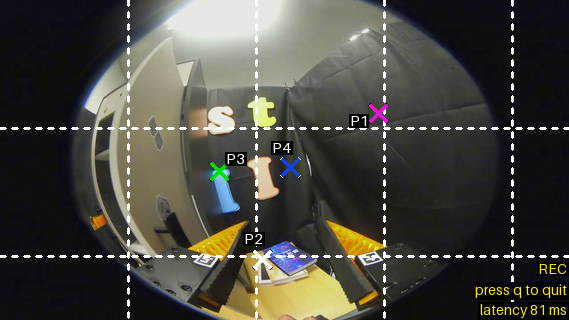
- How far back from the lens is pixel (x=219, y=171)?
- approximately 0.773 m
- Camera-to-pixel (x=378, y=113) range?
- approximately 0.451 m
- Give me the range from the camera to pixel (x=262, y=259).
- approximately 0.594 m
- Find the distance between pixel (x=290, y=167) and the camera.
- approximately 1.015 m
